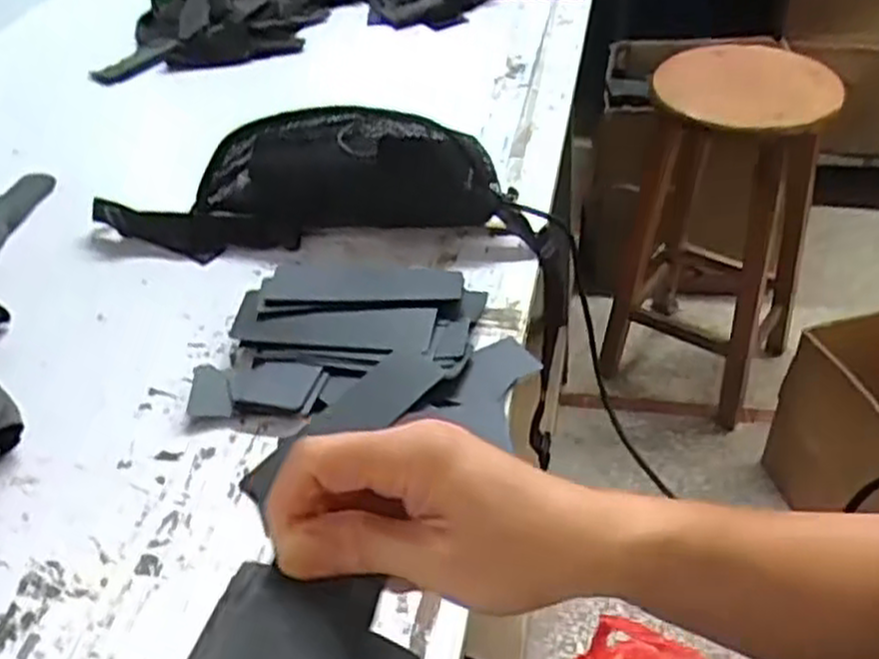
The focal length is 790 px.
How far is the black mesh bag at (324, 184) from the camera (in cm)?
70.9
